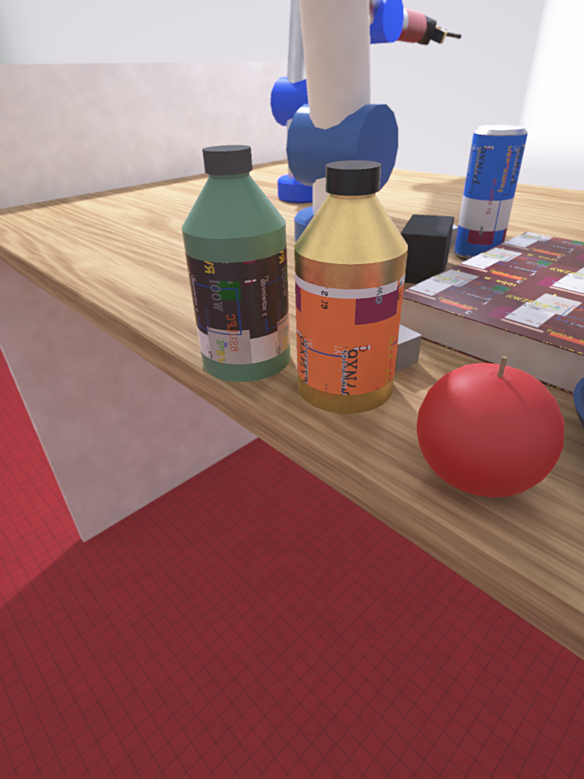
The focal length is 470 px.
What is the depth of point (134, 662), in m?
1.007
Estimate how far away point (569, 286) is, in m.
0.397
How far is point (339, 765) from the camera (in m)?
0.846
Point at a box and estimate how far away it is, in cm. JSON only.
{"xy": [426, 246], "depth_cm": 46.8}
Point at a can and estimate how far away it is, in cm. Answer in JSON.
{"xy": [490, 188], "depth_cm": 49.5}
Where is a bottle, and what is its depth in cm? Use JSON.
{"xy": [349, 294], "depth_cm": 26.3}
